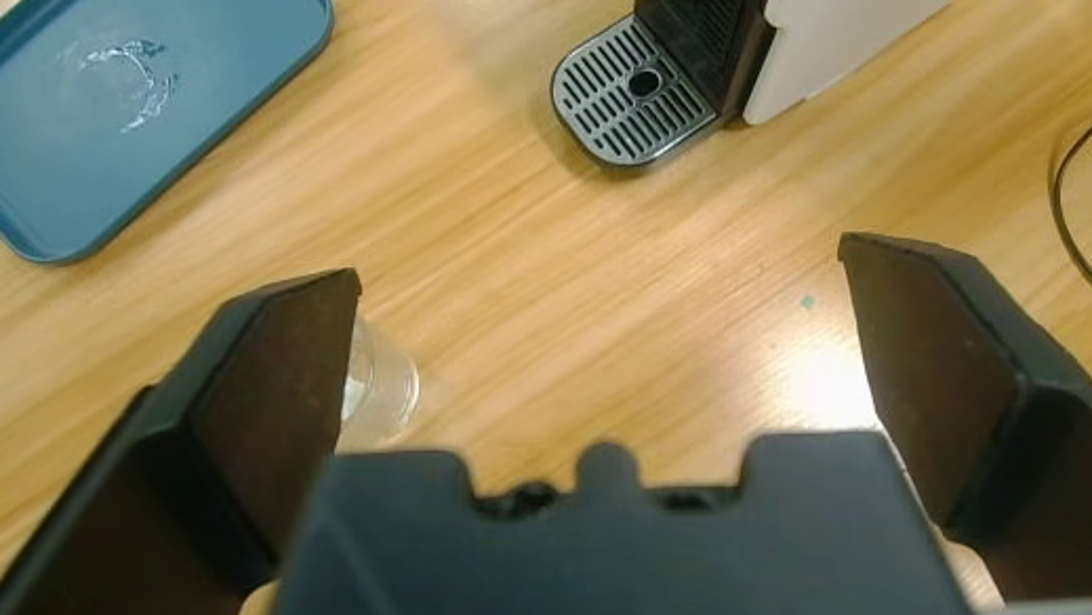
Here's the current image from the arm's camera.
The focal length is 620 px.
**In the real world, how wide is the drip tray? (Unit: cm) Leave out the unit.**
7.2

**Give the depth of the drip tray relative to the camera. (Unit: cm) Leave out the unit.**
36.0

